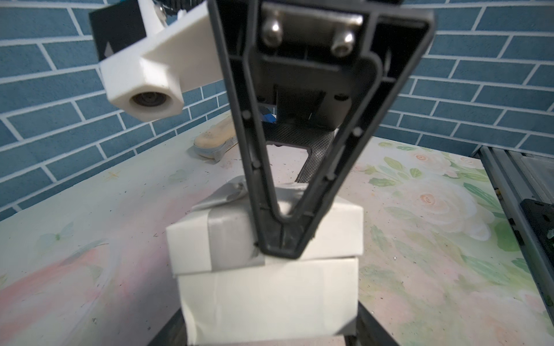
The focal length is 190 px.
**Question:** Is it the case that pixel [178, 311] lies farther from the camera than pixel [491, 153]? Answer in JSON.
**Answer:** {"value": false}

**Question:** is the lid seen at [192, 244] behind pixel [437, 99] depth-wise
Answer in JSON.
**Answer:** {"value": false}

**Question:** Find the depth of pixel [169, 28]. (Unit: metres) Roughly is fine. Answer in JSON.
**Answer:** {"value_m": 0.08}

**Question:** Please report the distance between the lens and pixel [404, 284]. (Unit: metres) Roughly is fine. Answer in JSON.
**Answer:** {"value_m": 0.24}

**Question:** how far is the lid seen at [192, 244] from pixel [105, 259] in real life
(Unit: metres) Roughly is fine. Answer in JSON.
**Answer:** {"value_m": 0.28}

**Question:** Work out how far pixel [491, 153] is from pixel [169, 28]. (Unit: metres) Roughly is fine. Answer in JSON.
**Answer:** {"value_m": 0.72}

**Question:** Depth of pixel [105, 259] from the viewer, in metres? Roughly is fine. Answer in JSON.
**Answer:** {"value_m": 0.26}

